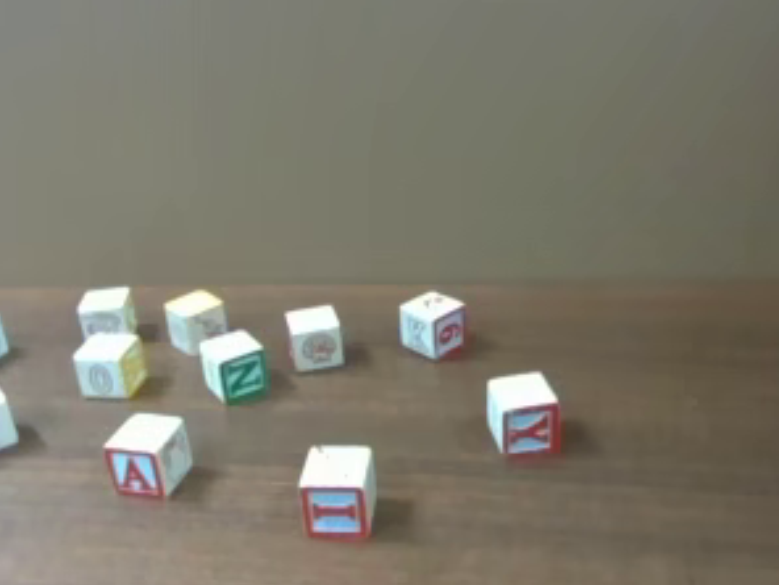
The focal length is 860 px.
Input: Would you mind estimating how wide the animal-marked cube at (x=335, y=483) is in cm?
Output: 3.3
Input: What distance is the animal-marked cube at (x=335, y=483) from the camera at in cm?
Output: 37.7
